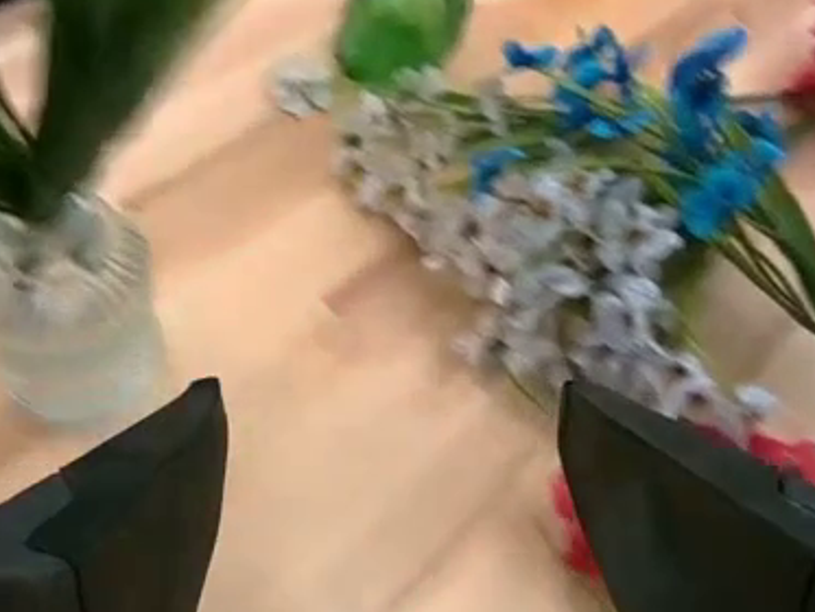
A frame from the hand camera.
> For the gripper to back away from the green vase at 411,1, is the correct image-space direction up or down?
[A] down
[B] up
A
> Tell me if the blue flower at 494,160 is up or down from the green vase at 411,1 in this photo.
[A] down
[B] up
A
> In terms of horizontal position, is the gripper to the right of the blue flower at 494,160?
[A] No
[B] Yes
A
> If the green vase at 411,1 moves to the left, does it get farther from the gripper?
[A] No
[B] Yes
A
